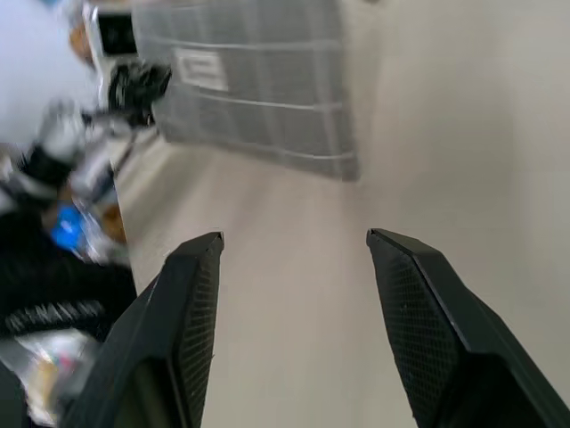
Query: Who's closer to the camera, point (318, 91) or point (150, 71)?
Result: point (318, 91)
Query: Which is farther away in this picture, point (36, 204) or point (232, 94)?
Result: point (36, 204)
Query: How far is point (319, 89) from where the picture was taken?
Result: 24.3 cm
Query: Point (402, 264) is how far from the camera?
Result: 7.7 cm
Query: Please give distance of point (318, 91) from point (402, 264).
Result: 19.2 cm
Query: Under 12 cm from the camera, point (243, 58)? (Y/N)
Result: N
